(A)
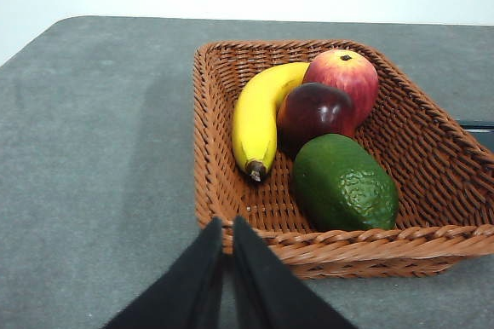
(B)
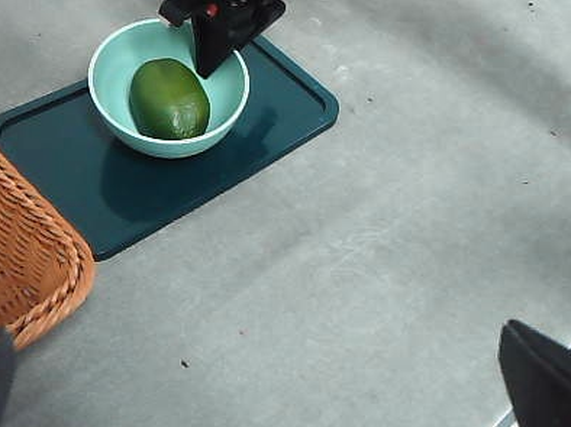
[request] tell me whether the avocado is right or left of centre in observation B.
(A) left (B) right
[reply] A
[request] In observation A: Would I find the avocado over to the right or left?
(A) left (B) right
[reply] B
